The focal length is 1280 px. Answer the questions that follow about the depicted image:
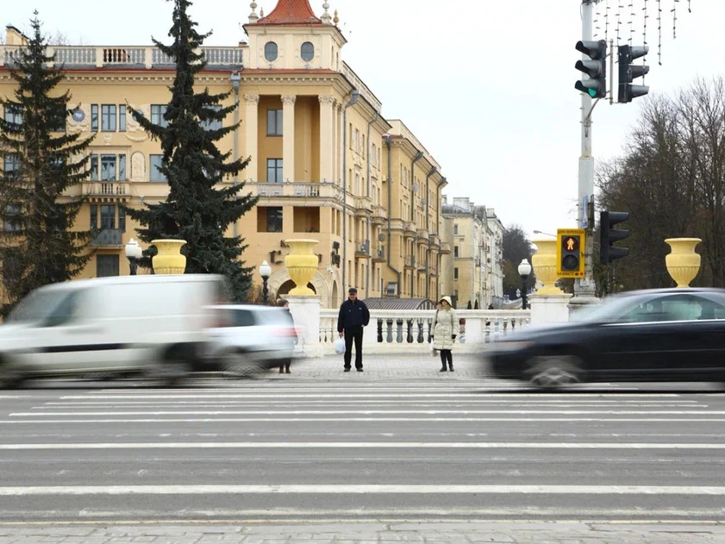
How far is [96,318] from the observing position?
21334mm

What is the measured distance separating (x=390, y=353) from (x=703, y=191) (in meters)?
41.7

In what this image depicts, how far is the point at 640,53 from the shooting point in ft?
66.3

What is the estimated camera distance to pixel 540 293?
32.9 metres

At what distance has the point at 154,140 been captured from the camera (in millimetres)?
76031

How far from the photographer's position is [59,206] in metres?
65.3

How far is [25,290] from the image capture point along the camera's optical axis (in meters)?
53.2

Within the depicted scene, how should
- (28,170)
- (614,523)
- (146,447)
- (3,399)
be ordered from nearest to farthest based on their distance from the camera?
(614,523), (146,447), (3,399), (28,170)

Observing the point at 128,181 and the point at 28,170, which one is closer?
the point at 28,170

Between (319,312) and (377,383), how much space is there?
10.8 metres

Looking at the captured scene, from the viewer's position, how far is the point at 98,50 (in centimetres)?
7758

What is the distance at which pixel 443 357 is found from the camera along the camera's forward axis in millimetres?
26505

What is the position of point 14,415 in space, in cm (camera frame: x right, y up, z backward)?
(-425, -176, -1559)

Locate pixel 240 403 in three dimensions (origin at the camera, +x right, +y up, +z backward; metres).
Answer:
(-1.65, -1.76, -17.20)

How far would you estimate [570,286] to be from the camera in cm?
7097

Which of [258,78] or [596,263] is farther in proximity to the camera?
[258,78]

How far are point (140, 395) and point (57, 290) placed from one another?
3546mm

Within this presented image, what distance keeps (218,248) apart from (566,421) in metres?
41.1

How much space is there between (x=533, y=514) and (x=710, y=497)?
4.99 feet

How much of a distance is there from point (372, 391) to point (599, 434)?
7.26 meters

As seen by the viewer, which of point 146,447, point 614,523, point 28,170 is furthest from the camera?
point 28,170

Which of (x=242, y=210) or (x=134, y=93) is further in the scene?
(x=134, y=93)

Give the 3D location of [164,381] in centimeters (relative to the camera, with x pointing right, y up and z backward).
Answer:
(-341, -188, -2199)
